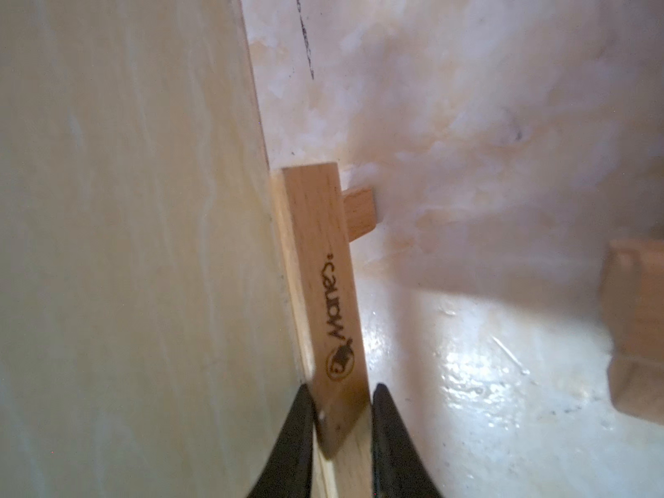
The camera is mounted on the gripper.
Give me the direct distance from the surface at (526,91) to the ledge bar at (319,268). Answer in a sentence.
distance from the surface at (526,91) to the ledge bar at (319,268) is roughly 8.3 cm
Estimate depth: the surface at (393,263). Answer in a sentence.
From where the picture was taken, the surface at (393,263) is about 12.7 cm away.
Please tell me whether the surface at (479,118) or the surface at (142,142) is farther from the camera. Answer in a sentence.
Of the surface at (479,118) and the surface at (142,142), the more distant from the viewpoint is the surface at (479,118).
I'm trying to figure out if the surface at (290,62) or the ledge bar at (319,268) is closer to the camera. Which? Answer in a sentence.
Between the ledge bar at (319,268) and the surface at (290,62), the nearer to the camera turns out to be the ledge bar at (319,268).
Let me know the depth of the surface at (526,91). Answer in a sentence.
The distance from the camera to the surface at (526,91) comes out to 8.7 cm.
